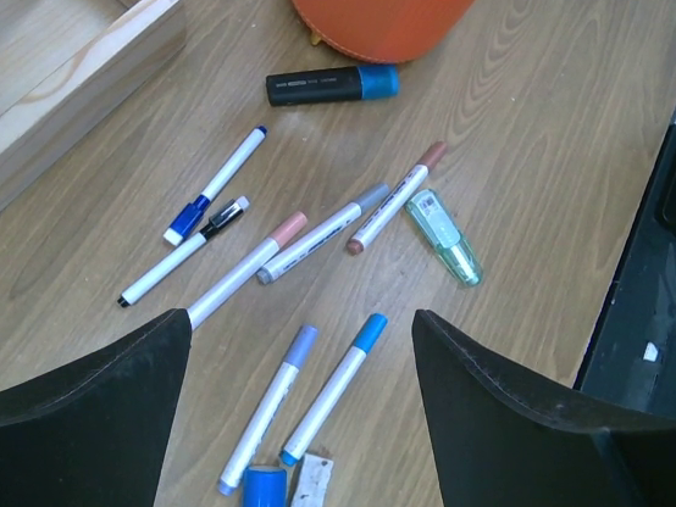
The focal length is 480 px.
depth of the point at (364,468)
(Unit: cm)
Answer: 33.8
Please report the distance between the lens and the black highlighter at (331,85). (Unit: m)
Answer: 0.374
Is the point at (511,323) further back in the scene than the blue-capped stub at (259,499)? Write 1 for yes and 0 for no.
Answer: 1
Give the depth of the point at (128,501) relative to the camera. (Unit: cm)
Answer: 10.1
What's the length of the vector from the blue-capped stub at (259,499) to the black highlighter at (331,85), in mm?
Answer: 298
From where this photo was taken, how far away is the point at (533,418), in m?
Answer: 0.069
